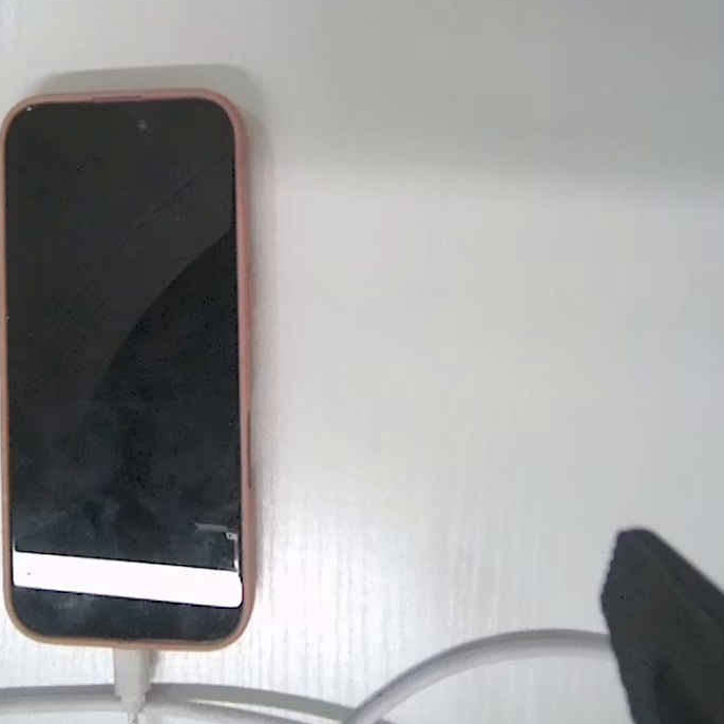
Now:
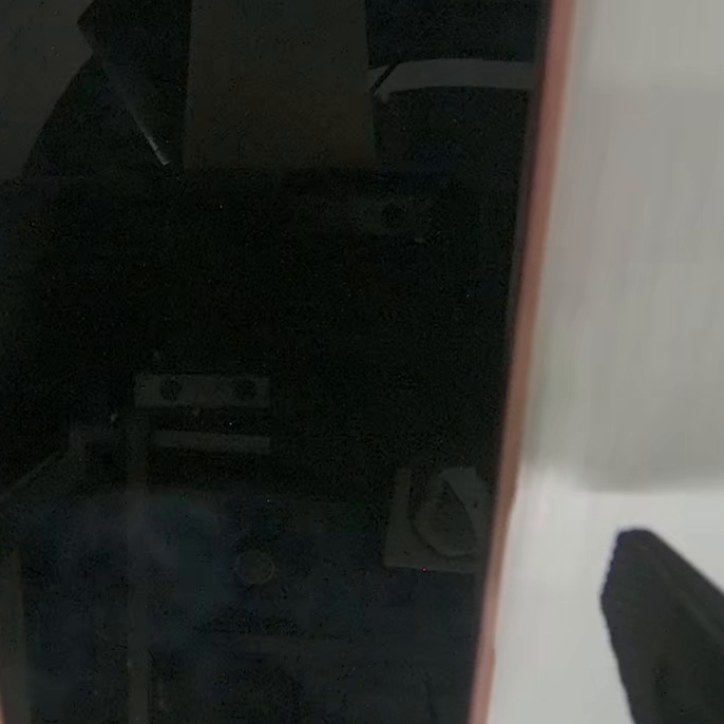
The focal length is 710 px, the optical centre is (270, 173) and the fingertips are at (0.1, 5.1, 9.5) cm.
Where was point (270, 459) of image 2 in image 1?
[139, 383]
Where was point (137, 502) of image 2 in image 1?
[81, 408]
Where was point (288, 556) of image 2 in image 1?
[147, 441]
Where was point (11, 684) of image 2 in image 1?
[15, 530]
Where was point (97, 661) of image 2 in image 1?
[58, 504]
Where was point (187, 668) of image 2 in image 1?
[102, 512]
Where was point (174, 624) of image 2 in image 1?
[96, 481]
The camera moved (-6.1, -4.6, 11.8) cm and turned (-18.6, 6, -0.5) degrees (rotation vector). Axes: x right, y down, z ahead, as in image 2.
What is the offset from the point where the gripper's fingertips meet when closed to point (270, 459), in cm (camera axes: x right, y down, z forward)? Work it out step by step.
In image 1: (139, 383)
Lens distortion: small
Without the rotation = (139, 383) rotated by (18.6, -6, 0.5) degrees = (66, 147)
Parallax in y = 147 - 459 = -312 px
Pixels from centre = 147 - 173 = -26 px
Depth = (focal length × move down - pixels from centre × move ahead) / parallax = (710 × (-4.6) - (-26) × 11.8) / (-312) = (-3266 - (-306.8)) / (-312) = -2959.2 / (-312) = 9.5 cm
Right of the camera ≈ 0.0 cm
Down from the camera ≈ 3.6 cm
Offset = (right, down, depth) - fingertips = (0.0, 3.6, 9.5) - (0.1, 5.1, 9.5) = (-0.1, -1.5, 0.0) cm
Between the fingers? maybe
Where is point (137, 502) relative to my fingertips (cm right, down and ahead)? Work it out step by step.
In image 1: (81, 408)
Lens distortion: small
Without the rotation = (81, 408) rotated by (18.6, -6, 0.5) degrees = (9, 171)
Parallax in y = 171 - 502 = -331 px
Pixels from centre = 171 - 173 = -2 px
Depth = (focal length × move down - pixels from centre × move ahead) / parallax = (710 × (-4.6) - (-2) × 11.8) / (-331) = (-3266 - (-23.6)) / (-331) = -3242.4 / (-331) = 9.8 cm
Right of the camera ≈ -1.8 cm
Down from the camera ≈ 4.3 cm
Offset = (right, down, depth) - fingertips = (-1.8, 4.3, 9.8) - (0.1, 5.1, 9.5) = (-1.9, -0.8, 0.3) cm
Between the fingers? maybe
